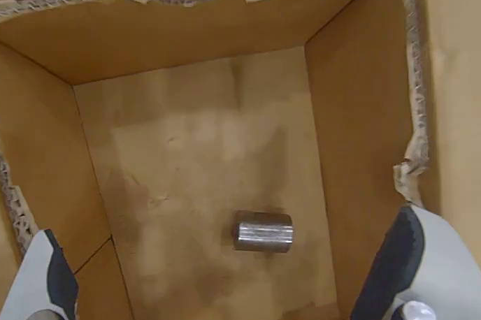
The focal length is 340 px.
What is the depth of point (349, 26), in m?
0.243
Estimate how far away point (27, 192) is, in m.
0.197
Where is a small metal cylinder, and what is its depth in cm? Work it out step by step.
Pixel: (255, 230)
Edges: (232, 230), (293, 233)
Span in the image = √((293 - 232)² + (233 - 230)²) = 61 px
Actual span ≈ 5.7 cm
Distance = focal length · actual span / span in the image = 340 · 5.7 / 61 = 31.8 cm
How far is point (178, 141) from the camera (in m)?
0.333
